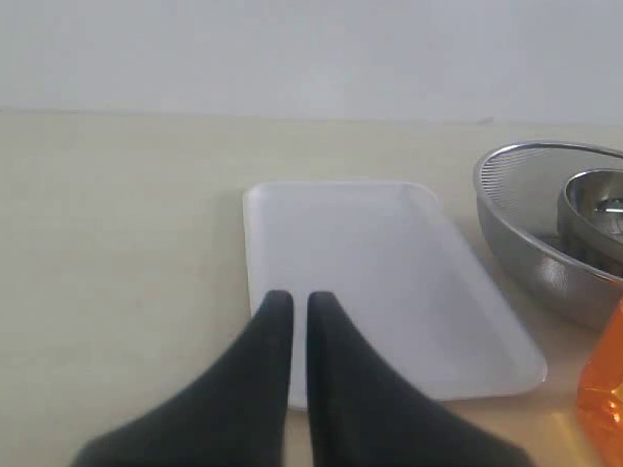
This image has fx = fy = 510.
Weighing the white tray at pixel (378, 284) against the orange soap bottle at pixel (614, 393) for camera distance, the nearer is the orange soap bottle.
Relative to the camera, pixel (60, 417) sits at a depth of 293 millimeters.
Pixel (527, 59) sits 652 millimeters from the camera.
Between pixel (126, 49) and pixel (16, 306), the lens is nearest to pixel (16, 306).
